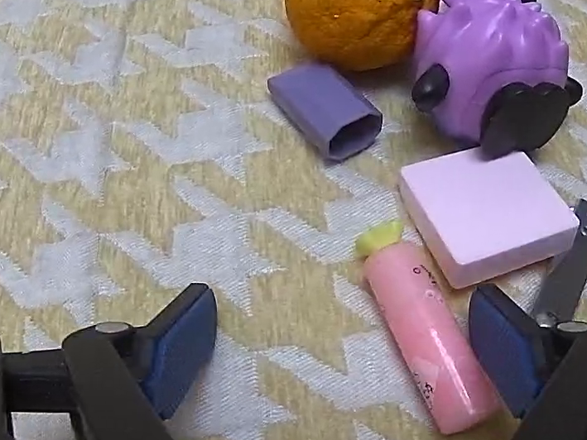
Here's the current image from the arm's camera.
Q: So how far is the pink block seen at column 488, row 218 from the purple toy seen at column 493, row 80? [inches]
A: Just about 1.6 inches.
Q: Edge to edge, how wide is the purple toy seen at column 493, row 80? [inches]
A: 2.2 inches, roughly.
